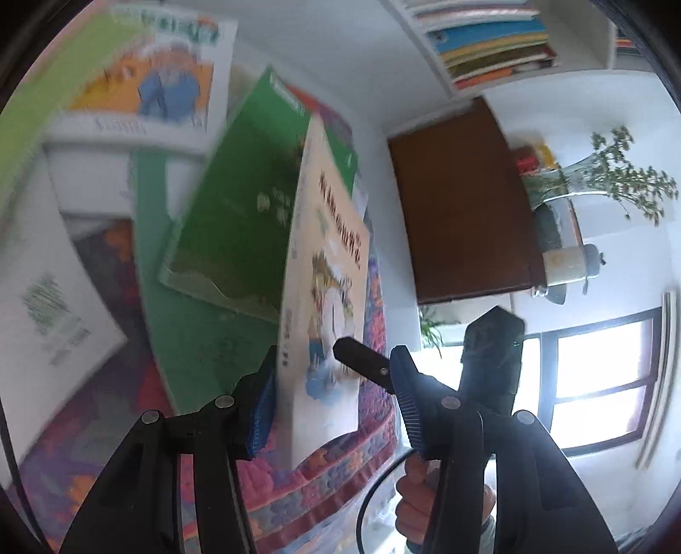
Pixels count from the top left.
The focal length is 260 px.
What's the depth to the brown cabinet at (459,205), in metres? Roughly is fine. Answer in JSON.
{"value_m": 0.41}
What distance is the spot at pixel (497,156) from the camera at, in metres? Roughly is fine. Answer in JSON.
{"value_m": 0.35}
Would you say the spot at pixel (455,221) is behind the spot at pixel (465,422), depth-wise, from the camera's view? Answer in JSON.
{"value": true}
Work out how far the spot at pixel (112,285) is from the camera's viewpoint. Use metres. Roughly is fine. Answer in JSON.
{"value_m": 0.10}
